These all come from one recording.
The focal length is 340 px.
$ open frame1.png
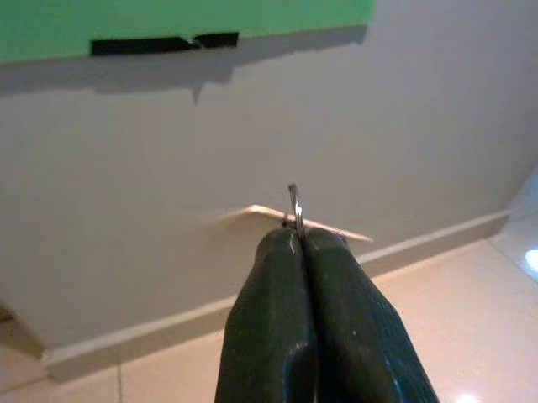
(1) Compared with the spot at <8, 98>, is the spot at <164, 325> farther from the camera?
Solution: Yes
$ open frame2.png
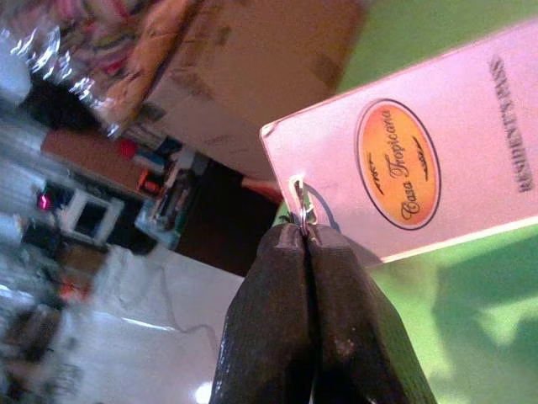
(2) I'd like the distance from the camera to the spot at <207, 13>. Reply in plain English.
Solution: Maybe 480 millimeters.
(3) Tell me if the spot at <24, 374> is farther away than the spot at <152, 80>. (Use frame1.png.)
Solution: Yes
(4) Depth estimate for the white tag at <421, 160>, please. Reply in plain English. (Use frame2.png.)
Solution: 104 millimeters.
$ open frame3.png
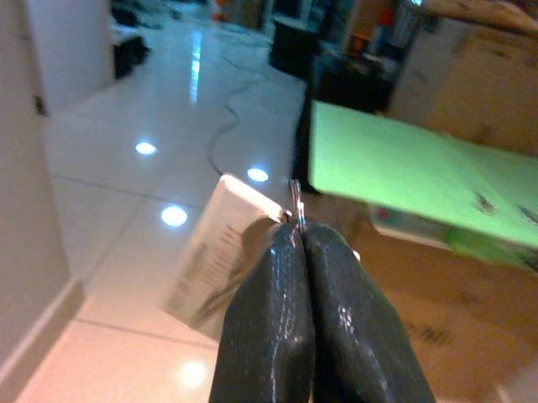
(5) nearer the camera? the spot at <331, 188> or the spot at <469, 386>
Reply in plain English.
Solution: the spot at <331, 188>
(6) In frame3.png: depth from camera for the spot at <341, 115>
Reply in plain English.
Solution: Roughly 824 millimeters from the viewpoint.
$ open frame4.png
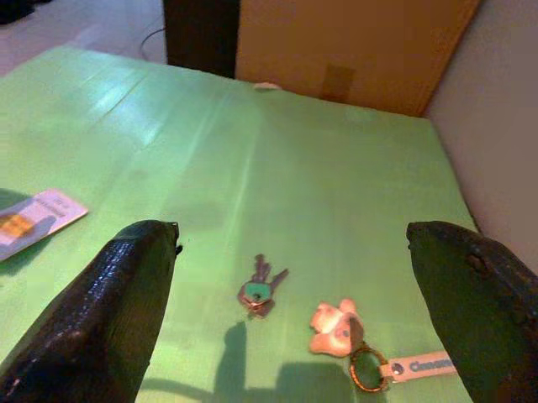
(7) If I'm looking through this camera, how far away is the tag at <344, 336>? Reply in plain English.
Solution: It's about 226 millimeters away.
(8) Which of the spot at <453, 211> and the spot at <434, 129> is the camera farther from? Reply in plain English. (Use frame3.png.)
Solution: Looks like the spot at <434, 129>.
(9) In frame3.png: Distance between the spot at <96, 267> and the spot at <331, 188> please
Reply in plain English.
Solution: 771 millimeters or so.
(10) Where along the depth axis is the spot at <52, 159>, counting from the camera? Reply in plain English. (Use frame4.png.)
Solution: Maybe 336 millimeters.
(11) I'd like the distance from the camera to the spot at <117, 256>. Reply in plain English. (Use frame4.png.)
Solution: I'd say 70 millimeters.
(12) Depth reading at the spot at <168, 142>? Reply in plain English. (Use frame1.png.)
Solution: Roughly 487 millimeters from the viewpoint.
